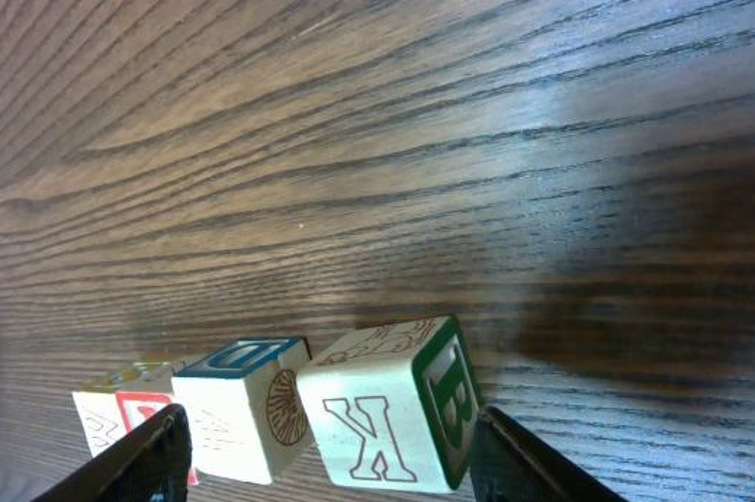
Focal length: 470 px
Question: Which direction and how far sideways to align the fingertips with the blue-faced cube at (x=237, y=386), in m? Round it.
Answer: left 0.02 m

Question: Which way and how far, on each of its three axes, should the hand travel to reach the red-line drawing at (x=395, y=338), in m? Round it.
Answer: right 0.02 m, then up 0.01 m, then forward 0.02 m

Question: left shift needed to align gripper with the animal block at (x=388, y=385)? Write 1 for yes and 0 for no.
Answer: 0

